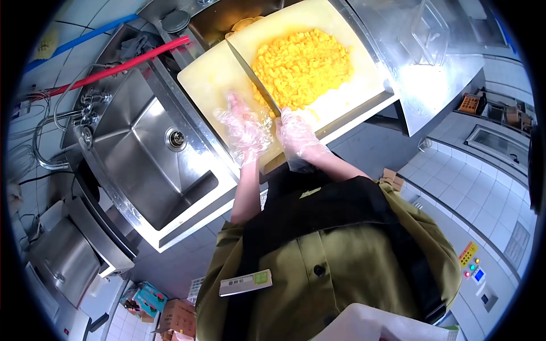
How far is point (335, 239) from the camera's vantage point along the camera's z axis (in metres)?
0.20

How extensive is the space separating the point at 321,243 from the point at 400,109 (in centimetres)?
50.8

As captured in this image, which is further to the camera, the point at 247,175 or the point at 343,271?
the point at 247,175

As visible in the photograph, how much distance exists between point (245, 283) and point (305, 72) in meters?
0.43

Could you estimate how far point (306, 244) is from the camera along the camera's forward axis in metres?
0.20

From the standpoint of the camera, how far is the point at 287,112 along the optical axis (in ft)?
1.14

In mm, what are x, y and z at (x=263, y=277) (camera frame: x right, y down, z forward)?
(-15, 127, 183)

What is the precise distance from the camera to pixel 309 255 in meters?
0.19

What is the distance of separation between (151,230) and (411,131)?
97.5 cm

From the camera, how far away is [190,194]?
0.76m

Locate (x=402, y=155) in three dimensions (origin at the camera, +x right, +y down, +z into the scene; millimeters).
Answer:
(1281, -163, 1423)

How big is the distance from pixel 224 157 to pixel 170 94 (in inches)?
8.78

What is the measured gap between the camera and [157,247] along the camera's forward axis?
1.661ft

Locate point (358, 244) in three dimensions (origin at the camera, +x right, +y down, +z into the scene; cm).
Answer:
(9.9, 8.8, 18.1)

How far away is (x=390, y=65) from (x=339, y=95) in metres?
0.22

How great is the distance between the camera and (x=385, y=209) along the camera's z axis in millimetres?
208

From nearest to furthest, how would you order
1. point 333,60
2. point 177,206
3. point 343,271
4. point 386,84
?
point 343,271 < point 333,60 < point 386,84 < point 177,206

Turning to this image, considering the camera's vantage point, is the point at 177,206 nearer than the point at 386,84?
No

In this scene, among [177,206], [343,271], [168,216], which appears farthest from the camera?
[177,206]

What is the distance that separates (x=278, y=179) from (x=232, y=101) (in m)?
0.22

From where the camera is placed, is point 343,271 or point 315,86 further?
point 315,86

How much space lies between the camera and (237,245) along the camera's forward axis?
9.81 inches

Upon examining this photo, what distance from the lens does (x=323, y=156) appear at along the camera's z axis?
0.33 m
